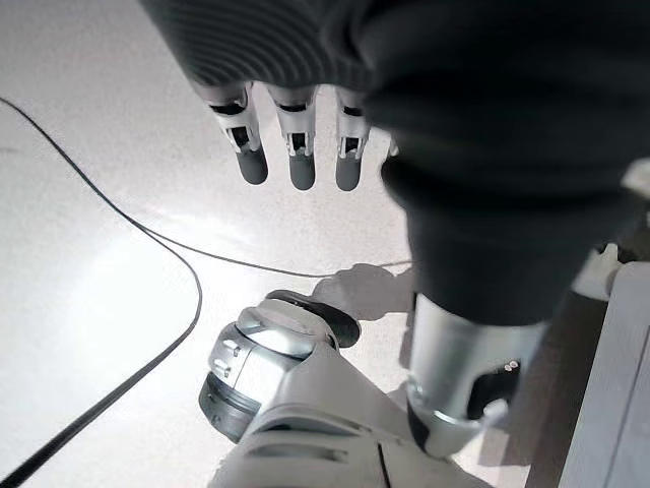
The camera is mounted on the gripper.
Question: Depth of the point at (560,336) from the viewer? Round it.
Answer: 68cm

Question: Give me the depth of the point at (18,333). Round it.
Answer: 60cm

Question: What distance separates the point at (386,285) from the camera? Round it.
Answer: 68cm

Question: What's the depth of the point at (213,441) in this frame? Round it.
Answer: 60cm

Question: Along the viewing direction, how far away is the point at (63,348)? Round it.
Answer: 60cm

